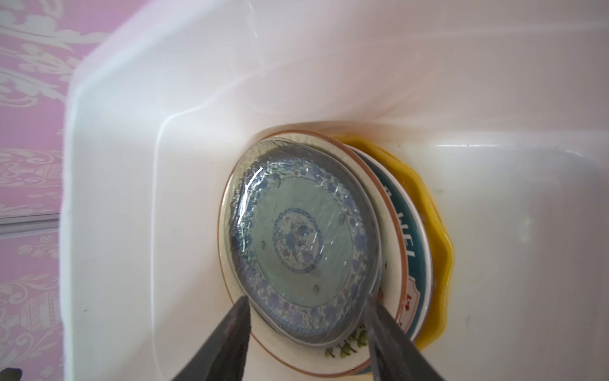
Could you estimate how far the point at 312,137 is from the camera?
15.8cm

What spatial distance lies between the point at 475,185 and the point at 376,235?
93 millimetres

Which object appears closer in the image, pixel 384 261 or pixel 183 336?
pixel 384 261

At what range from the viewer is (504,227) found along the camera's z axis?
0.518 feet

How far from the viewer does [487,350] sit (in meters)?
0.164

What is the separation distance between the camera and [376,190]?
5.33 inches

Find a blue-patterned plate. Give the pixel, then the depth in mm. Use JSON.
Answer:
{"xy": [297, 237], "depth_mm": 195}

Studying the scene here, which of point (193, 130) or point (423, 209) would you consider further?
point (193, 130)

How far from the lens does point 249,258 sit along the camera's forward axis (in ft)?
0.717

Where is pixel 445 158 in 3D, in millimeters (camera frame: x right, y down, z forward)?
(115, -22, 174)

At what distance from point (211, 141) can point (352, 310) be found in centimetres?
17.4

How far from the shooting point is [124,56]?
94 millimetres

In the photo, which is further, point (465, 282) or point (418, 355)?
point (465, 282)

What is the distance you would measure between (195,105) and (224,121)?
2.7 centimetres

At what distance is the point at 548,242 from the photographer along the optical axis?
0.146m

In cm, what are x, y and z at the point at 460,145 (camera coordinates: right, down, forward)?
(12.3, -3.0, 16.8)

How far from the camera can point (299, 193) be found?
189mm

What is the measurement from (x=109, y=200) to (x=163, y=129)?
62 millimetres
